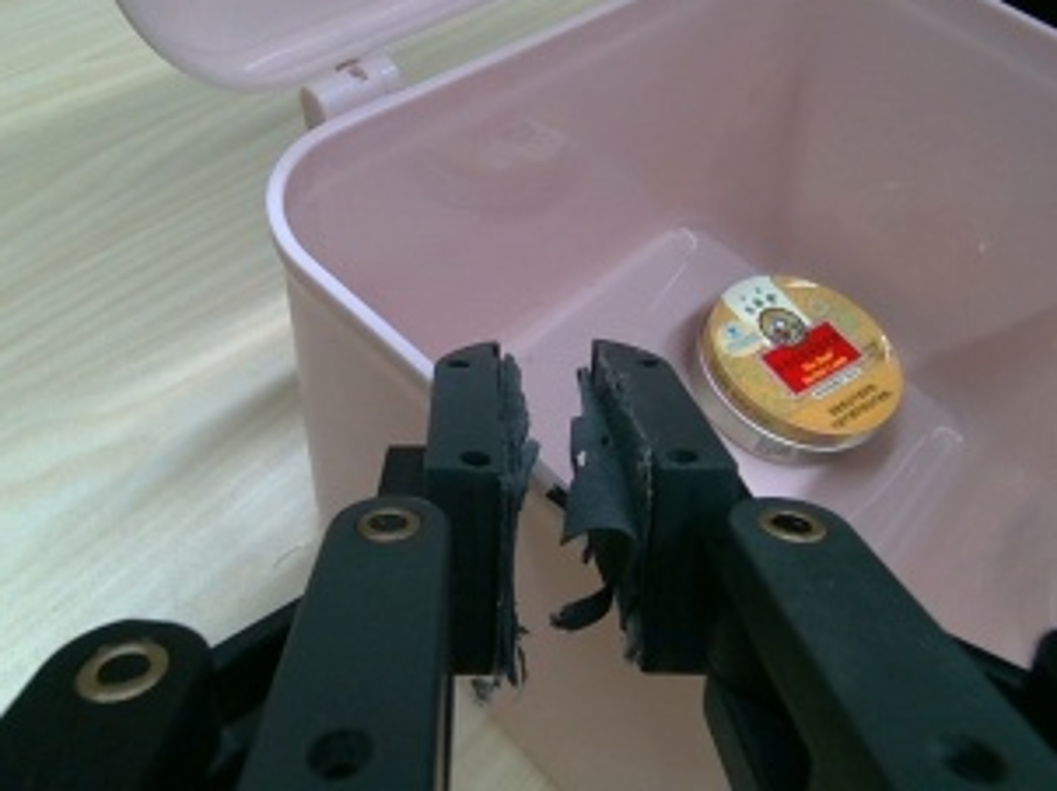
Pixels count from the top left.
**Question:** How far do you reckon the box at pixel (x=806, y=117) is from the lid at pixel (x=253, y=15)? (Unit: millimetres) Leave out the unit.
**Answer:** 204

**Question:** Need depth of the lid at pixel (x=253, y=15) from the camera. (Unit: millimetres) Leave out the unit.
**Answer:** 141

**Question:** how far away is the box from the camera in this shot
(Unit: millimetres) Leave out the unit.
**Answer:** 268

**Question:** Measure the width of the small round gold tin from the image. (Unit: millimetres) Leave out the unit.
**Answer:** 69

